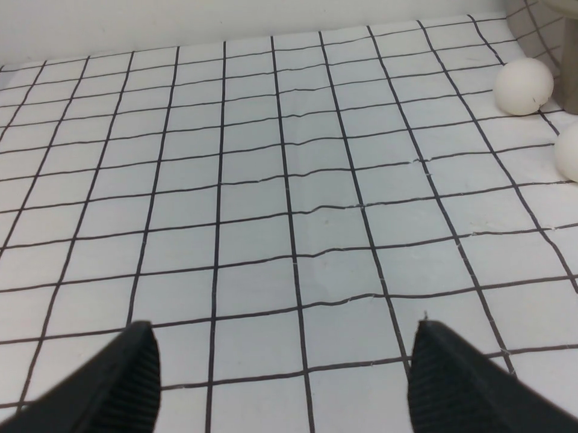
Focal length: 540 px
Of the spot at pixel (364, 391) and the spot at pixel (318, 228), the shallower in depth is the spot at pixel (364, 391).
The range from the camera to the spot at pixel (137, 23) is 55.9 cm.
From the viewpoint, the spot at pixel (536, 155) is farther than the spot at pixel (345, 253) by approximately 5.0 cm.
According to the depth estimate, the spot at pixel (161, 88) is 50.6 cm from the camera.
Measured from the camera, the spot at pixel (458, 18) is 54.5 cm away.
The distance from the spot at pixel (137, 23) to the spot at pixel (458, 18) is 32.2 cm.
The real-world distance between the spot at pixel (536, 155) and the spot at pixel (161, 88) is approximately 32.4 cm.
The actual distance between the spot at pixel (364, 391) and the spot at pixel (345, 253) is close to 9.1 cm.
